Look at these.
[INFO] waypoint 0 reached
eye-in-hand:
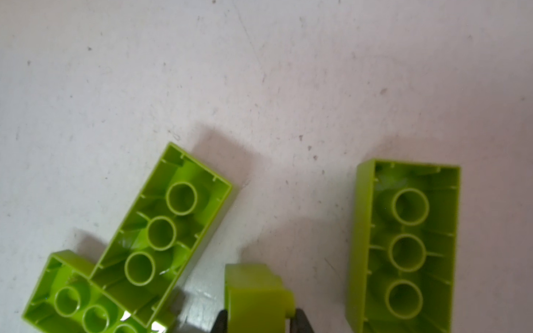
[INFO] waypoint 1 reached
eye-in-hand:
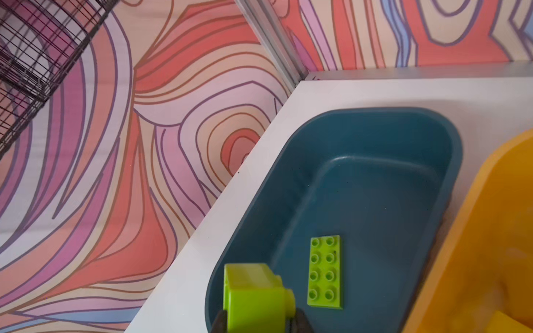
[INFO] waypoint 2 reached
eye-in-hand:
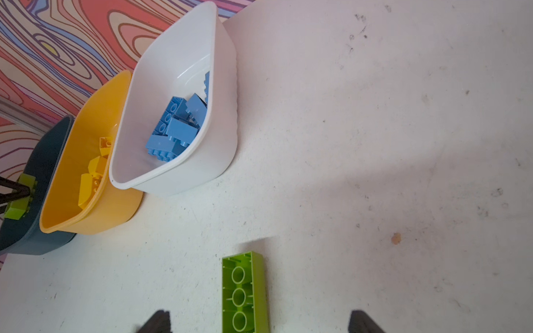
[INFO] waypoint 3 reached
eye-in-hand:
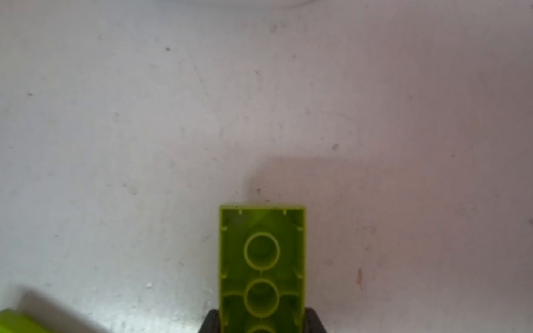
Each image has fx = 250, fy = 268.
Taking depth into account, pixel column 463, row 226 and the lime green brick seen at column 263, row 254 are 10.7 centimetres apart.
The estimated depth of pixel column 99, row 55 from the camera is 11.8 centimetres.
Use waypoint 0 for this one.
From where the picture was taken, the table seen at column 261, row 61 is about 12.3 centimetres away.
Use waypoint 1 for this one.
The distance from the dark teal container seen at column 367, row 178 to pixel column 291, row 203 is 9.0 centimetres.
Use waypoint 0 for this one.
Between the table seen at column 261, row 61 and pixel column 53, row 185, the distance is 12.2 centimetres.
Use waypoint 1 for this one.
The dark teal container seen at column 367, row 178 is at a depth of 27.5 centimetres.
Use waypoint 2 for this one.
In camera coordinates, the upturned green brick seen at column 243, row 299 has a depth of 19.2 centimetres.
